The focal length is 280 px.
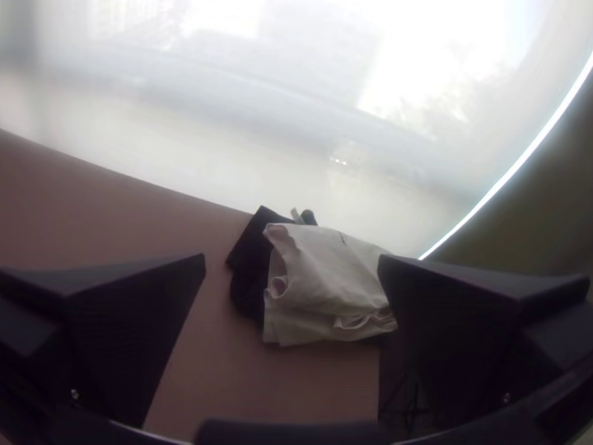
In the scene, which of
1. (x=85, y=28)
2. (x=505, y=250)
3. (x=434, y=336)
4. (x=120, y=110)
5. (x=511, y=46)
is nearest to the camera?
(x=434, y=336)

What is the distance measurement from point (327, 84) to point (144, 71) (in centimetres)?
39.7

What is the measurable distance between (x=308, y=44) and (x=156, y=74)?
1.091 ft

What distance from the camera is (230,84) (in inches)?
19.97

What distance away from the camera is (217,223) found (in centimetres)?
57.4

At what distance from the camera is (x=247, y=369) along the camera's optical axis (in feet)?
1.41

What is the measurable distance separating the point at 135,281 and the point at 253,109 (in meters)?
0.55

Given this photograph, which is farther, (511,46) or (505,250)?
(505,250)

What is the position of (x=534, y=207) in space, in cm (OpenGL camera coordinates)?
(62.2, 1.6, -54.4)

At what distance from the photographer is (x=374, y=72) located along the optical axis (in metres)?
0.46

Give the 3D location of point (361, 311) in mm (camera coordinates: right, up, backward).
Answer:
(115, -160, -476)

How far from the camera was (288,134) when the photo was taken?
23.37 inches

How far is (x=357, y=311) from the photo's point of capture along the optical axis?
1.555ft

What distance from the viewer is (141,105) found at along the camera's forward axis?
0.56 metres

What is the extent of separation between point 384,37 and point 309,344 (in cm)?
56.4

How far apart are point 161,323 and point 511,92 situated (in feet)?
2.22

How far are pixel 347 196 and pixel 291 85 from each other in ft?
1.09

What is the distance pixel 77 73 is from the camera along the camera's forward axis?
0.48m

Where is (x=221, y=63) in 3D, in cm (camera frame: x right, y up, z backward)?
(-14.7, 30.4, -47.2)

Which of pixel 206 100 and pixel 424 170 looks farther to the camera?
pixel 424 170

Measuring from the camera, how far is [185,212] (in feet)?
1.84

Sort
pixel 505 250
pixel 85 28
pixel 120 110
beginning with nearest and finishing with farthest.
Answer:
1. pixel 85 28
2. pixel 120 110
3. pixel 505 250
